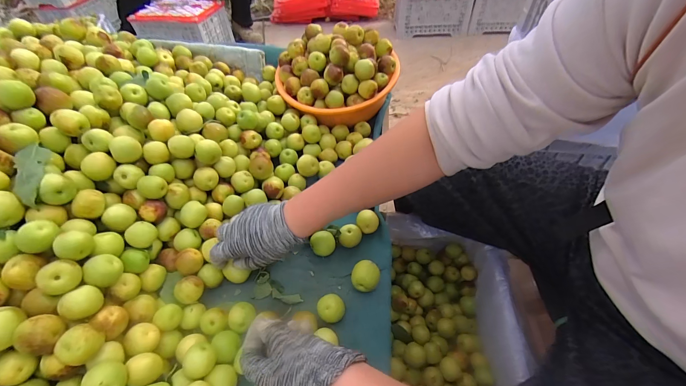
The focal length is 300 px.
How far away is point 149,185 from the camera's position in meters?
0.414

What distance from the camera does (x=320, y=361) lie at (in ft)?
0.815

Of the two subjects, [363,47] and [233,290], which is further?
[363,47]

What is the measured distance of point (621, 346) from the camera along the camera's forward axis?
0.338 meters

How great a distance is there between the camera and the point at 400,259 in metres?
0.704

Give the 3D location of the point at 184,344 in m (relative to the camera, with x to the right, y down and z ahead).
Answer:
(-0.195, 0.186, 0.363)

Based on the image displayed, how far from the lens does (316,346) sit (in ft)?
0.856

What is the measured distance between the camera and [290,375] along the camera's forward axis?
0.251m

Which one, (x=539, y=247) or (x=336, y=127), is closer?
(x=539, y=247)

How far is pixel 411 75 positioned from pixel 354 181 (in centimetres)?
138.6

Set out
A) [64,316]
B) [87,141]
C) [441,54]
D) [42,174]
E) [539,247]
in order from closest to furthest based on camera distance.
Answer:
[64,316] → [42,174] → [87,141] → [539,247] → [441,54]

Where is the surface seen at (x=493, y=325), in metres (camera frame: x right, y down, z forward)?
(0.277, 0.243, 0.545)

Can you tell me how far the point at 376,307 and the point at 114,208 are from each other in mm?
376

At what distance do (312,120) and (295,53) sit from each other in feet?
0.483

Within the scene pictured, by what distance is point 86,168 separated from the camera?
15.47 inches

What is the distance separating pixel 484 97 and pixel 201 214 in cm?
40.3

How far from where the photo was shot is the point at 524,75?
248mm

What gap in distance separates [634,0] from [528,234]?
354mm

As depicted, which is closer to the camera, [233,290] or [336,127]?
[233,290]

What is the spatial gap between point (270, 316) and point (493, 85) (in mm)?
364

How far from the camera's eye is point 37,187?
1.105ft

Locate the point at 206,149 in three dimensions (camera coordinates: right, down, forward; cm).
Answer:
(-21.4, -6.7, 46.4)

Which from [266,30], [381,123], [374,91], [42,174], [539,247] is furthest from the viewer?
[266,30]
